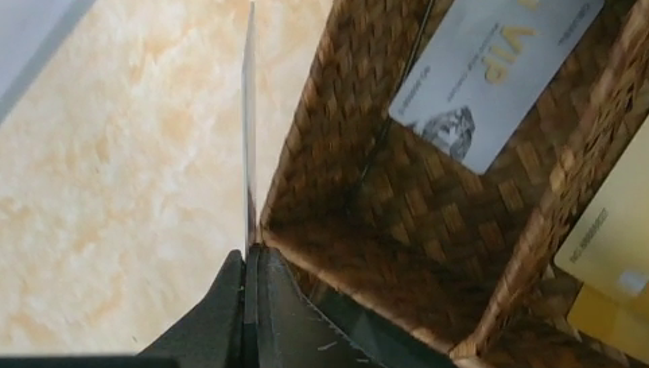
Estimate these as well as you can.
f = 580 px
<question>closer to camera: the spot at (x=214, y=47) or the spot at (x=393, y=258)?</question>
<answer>spot at (x=393, y=258)</answer>
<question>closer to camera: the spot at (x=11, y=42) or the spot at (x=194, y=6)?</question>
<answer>spot at (x=194, y=6)</answer>
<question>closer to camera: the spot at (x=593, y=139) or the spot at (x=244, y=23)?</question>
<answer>spot at (x=593, y=139)</answer>
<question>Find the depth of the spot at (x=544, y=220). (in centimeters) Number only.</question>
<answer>18</answer>
